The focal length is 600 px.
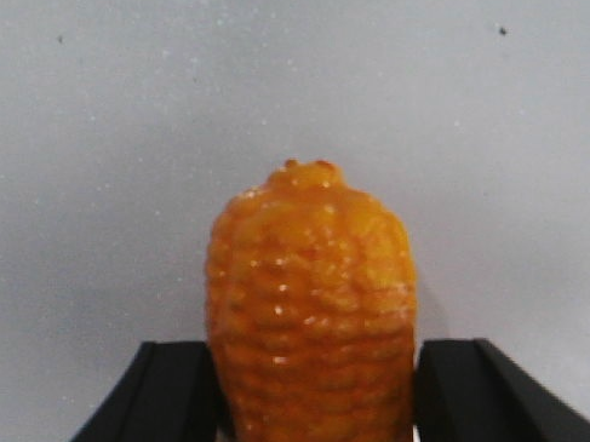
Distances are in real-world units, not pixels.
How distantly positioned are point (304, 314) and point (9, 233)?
0.320ft

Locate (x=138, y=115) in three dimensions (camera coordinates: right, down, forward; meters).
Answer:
(-0.040, -0.027, 0.156)

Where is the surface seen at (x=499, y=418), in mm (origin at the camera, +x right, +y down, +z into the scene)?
(32, 31, 92)

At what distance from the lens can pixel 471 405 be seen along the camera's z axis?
0.313 feet

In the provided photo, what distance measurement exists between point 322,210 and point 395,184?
0.164 ft

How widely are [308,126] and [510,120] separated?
0.165 ft

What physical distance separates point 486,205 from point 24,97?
0.12m

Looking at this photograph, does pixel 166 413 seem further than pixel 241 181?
No

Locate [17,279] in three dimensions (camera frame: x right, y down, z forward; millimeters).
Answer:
(-73, 15, 159)

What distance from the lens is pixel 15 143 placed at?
159 mm

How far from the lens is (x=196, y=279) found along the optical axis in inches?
6.12

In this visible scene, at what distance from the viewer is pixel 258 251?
0.10 meters

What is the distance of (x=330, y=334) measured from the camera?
101 millimetres

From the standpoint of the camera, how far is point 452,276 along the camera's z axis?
150 millimetres

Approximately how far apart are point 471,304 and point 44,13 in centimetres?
13.3

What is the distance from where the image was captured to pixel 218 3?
15.4cm

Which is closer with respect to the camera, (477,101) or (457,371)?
(457,371)

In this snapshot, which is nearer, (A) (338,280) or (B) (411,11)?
(A) (338,280)

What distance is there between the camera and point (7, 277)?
0.16 m

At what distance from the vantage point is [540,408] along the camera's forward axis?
0.286ft
